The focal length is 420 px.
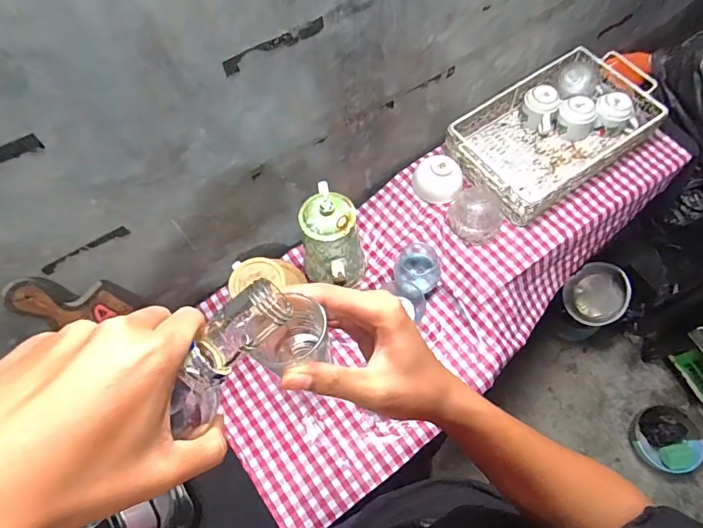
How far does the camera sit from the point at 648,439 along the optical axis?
1263 millimetres

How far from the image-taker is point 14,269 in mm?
593

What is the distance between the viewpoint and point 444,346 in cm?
79.9

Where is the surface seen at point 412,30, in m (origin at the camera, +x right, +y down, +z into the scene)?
(0.100, -0.369, 0.692)

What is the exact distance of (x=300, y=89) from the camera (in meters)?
0.65

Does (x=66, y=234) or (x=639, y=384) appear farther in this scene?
(x=639, y=384)

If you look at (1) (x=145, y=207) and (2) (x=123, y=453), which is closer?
(2) (x=123, y=453)

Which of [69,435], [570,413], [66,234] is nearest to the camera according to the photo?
[69,435]

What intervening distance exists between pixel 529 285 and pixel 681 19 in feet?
3.13

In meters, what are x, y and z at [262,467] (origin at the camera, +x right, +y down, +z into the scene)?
(-0.155, 0.361, 0.722)

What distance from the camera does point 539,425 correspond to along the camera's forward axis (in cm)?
140.7

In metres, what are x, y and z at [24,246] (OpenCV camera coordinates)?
(-0.434, -0.020, 0.582)

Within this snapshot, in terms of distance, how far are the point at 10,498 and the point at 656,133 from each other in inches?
47.48

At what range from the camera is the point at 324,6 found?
573mm

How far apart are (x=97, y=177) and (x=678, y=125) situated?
1.17 metres

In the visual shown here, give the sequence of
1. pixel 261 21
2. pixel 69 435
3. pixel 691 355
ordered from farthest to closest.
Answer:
pixel 691 355 > pixel 261 21 > pixel 69 435

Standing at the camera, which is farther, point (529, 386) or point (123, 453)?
point (529, 386)

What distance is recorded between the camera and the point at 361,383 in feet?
0.80

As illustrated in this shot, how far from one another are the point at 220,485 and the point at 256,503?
0.07 meters

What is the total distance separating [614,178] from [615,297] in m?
0.60

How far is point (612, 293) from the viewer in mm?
1350

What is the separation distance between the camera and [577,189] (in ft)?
2.94

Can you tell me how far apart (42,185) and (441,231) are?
0.67 metres
